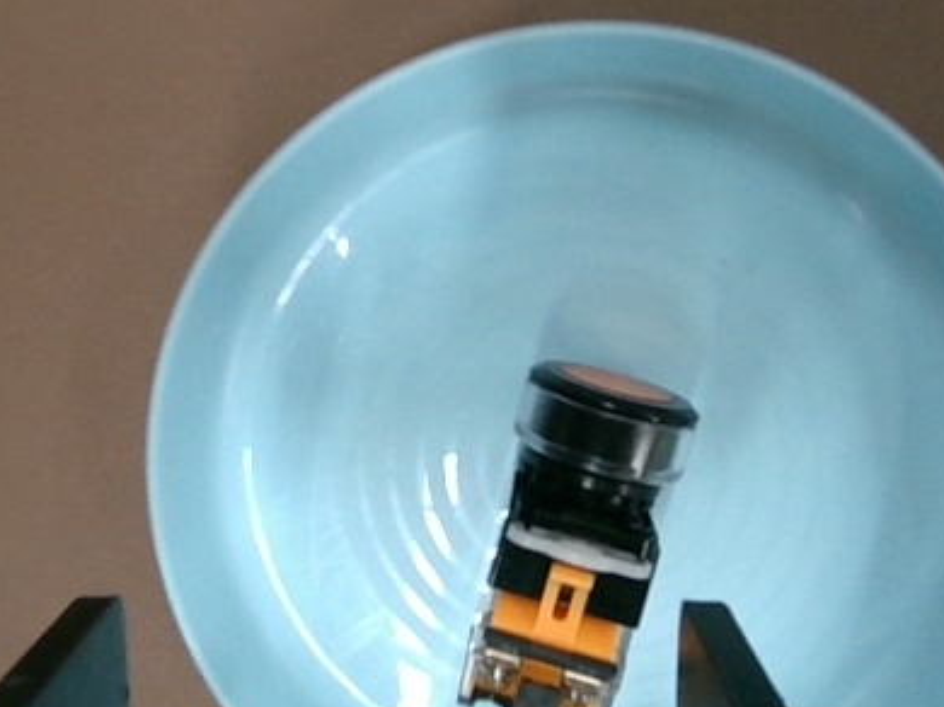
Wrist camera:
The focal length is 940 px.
Query: you're the gripper. is the orange switch at column 574, row 558 less than 60 mm from your fingertips? (Y/N)
Result: Y
